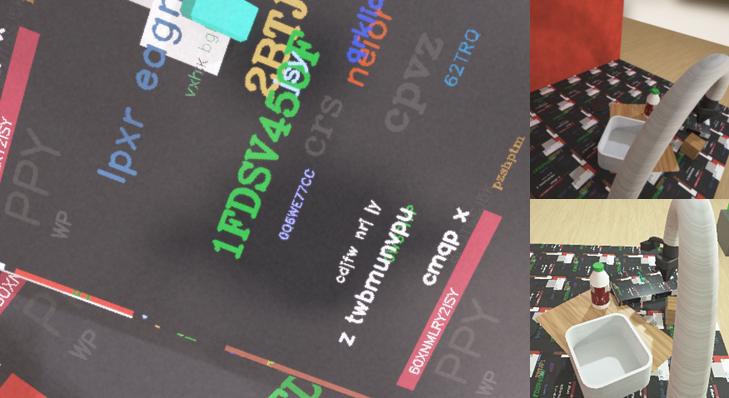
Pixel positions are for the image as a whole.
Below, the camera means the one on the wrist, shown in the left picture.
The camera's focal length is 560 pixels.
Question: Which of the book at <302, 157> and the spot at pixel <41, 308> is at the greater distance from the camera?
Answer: the spot at pixel <41, 308>

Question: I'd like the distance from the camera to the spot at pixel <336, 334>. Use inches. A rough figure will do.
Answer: about 5 inches

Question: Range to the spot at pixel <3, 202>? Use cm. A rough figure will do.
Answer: about 13 centimeters

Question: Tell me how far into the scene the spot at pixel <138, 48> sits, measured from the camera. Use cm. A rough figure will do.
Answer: about 12 centimeters

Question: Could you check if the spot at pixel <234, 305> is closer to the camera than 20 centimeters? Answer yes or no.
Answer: yes

